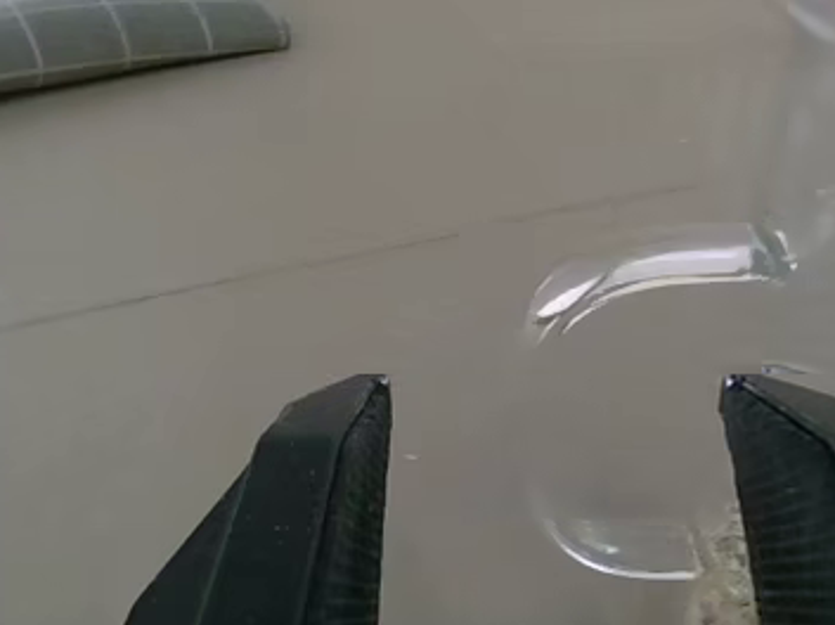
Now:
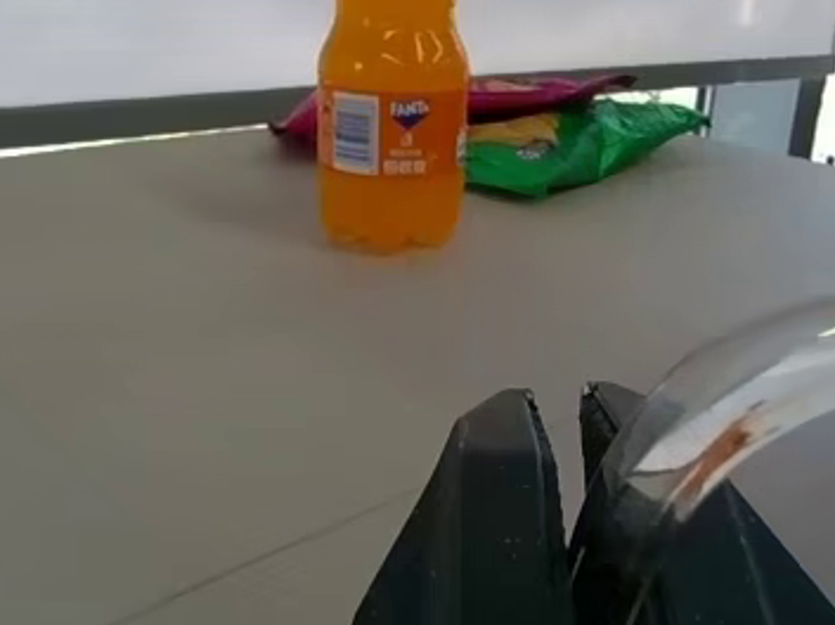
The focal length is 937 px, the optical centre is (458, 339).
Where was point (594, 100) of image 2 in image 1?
out of view
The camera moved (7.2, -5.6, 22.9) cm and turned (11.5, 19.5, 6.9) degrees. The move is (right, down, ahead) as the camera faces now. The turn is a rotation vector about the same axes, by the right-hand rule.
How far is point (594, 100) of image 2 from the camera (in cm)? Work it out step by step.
In image 1: out of view, so can't triangulate
Depth ≈ 57.9 cm
